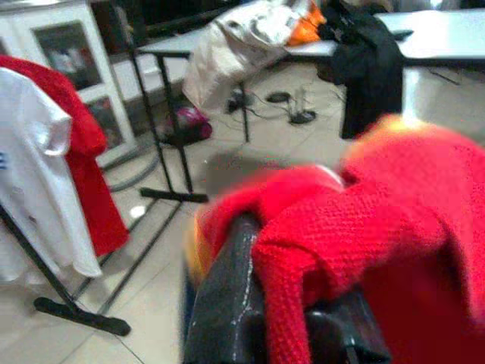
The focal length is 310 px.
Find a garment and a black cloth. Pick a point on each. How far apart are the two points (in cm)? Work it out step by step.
Garment: pixel (38, 192), depth: about 74.1 cm
Black cloth: pixel (366, 62), depth: about 75.4 cm
Gap across the image: about 86.2 cm
Depth gap = 75.4 - 74.1 = 1.3 cm
Total distance = sqrt(gap across the image^2 + depth gap^2) = sqrt(86.2^2 + 1.3^2) = 86.2 cm
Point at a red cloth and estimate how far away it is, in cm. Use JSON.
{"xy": [108, 233], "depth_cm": 96.6}
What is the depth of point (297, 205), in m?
0.065
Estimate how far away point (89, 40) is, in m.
1.397
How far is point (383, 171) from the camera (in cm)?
8.3
